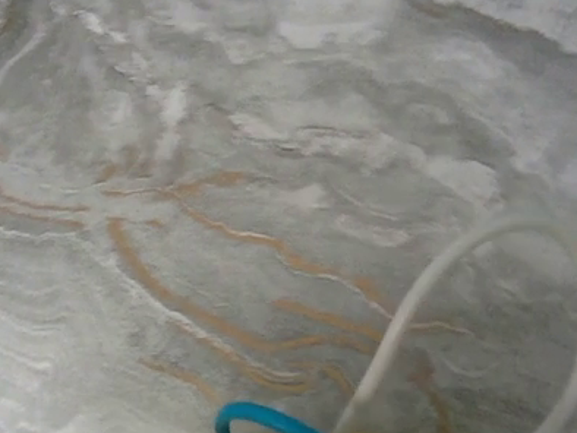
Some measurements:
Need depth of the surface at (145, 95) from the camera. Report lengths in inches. Approximately 4.8 in
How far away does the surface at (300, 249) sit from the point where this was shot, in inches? Approximately 4.1 in
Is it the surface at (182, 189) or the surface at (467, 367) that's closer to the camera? The surface at (467, 367)
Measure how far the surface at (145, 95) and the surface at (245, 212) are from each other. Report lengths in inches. Approximately 1.4 in
